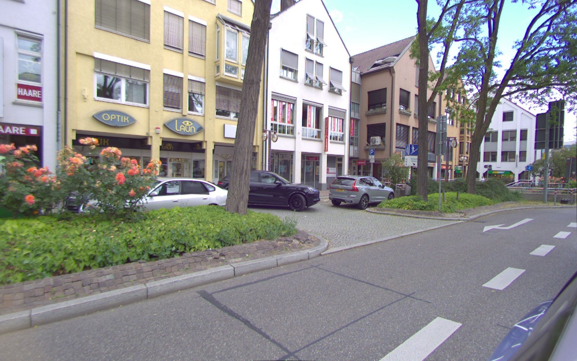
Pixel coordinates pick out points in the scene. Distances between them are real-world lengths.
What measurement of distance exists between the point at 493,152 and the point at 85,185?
61.4 metres

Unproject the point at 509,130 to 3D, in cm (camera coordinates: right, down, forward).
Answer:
(3780, -752, 5005)

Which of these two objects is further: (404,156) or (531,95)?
(404,156)

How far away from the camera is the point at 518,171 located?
49.1 m

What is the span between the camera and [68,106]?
1379 cm

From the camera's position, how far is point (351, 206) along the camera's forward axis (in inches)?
619

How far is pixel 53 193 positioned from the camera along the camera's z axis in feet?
16.3

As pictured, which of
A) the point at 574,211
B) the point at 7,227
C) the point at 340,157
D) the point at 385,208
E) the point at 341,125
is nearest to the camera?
the point at 7,227

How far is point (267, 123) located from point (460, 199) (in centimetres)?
1284

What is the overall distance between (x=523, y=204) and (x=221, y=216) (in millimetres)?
17874

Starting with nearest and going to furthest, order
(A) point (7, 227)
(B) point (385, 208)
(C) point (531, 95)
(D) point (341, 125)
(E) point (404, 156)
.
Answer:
(A) point (7, 227) < (B) point (385, 208) < (C) point (531, 95) < (E) point (404, 156) < (D) point (341, 125)

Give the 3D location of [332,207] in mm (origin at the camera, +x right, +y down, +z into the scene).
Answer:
(2381, 1445, 14955)

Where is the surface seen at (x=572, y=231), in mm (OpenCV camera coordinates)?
(8418, 1527, 8731)

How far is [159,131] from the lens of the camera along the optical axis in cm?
1649

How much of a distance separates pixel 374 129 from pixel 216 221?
87.9ft

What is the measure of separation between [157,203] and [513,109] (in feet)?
196

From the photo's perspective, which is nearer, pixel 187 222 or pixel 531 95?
pixel 187 222

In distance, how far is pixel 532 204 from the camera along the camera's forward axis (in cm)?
1644

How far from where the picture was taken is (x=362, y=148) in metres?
30.7

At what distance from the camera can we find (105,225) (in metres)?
4.78

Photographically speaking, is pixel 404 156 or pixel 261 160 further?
pixel 404 156

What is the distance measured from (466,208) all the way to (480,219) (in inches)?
47.4

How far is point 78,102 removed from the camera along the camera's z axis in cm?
1417
